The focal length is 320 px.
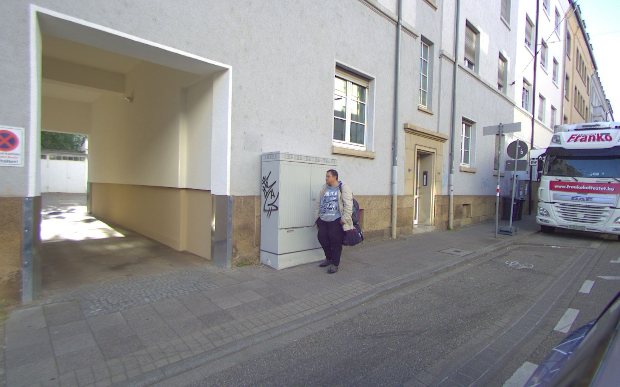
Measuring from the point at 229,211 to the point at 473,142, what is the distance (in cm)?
1089

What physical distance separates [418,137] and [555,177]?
17.5 ft

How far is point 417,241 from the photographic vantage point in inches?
309

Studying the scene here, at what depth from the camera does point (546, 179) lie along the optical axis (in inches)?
424

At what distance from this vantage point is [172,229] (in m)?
6.64

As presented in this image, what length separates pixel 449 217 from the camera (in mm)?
10808

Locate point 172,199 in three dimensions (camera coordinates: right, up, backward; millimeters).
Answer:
(-2762, -188, -6637)

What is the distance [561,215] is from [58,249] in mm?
13727

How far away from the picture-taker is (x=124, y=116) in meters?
9.00

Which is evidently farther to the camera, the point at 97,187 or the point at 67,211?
the point at 67,211

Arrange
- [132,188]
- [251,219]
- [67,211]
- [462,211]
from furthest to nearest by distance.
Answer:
[67,211], [462,211], [132,188], [251,219]

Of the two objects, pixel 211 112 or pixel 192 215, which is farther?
pixel 192 215

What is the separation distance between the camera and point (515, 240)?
349 inches

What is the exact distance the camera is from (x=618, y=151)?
954 centimetres

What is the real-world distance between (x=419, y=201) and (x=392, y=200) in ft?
8.11

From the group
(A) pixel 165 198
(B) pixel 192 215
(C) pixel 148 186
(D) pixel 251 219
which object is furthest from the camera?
(C) pixel 148 186

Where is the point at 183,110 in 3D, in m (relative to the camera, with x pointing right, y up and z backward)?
(-2.37, 1.48, -6.22)

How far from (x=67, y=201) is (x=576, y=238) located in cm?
2212

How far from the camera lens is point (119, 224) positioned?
934cm

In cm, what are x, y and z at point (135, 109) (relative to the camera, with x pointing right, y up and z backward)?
(-435, 199, -821)

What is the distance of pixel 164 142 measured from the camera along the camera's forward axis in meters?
6.78

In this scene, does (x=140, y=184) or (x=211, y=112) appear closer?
(x=211, y=112)

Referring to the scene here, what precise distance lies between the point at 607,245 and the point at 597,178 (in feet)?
7.21
